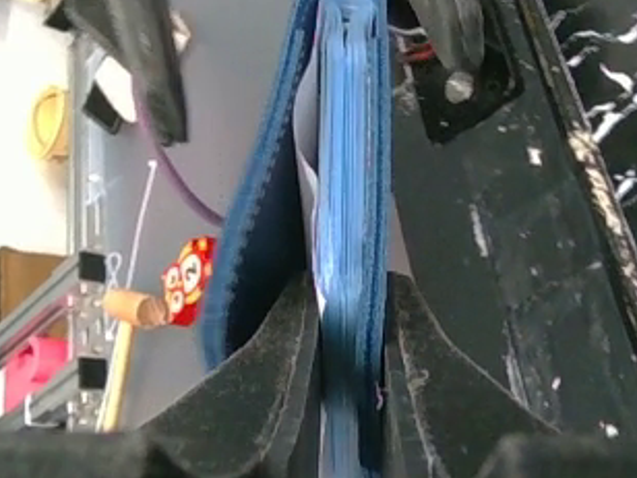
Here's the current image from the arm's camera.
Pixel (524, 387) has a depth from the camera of 41.6 centimeters.
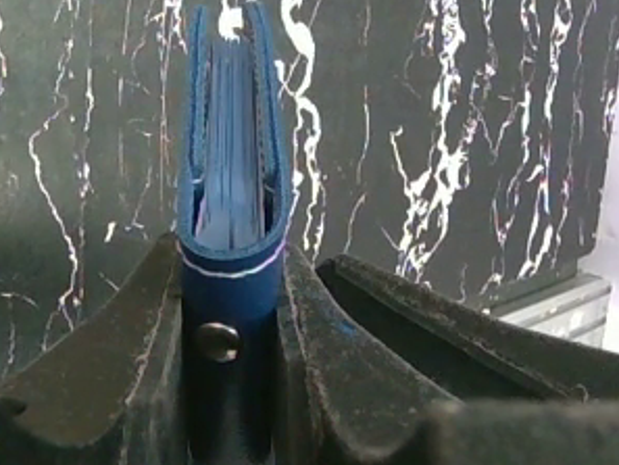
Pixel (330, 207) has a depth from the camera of 44.5 centimeters.
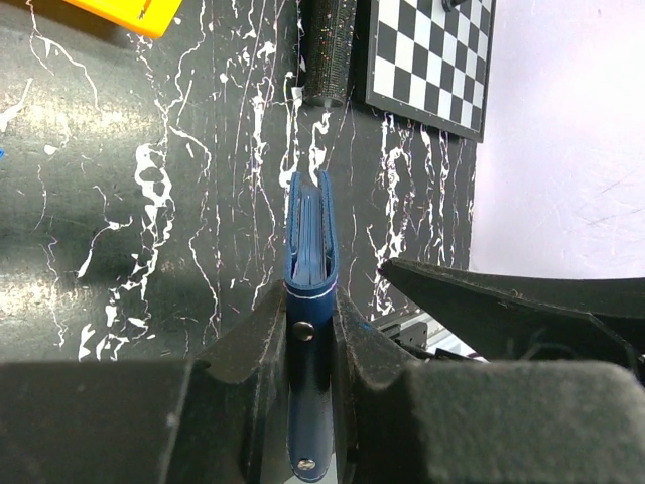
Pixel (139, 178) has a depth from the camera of 27.1 centimeters.
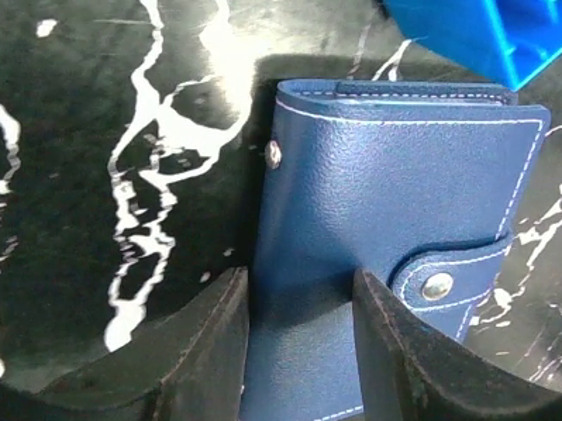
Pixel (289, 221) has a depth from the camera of 12.9 centimeters.
